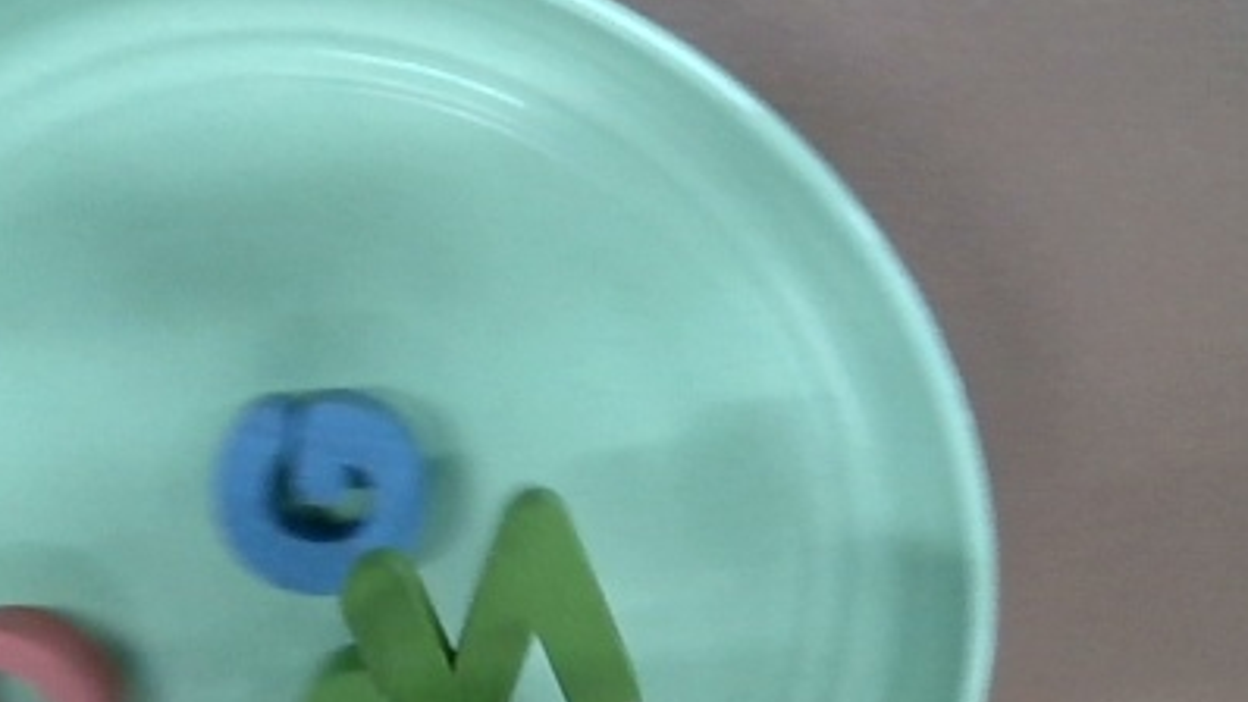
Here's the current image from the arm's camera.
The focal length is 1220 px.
Reading the picture downward from its upper edge, which comes last, the green zigzag letter located at (493, 644) or the blue letter located at (321, 487)?
Answer: the green zigzag letter
Were the blue letter located at (321, 487) exchanged with an item placed at the very middle of the picture, in which direction, left or right, would the blue letter located at (321, 487) be carried?
Answer: right
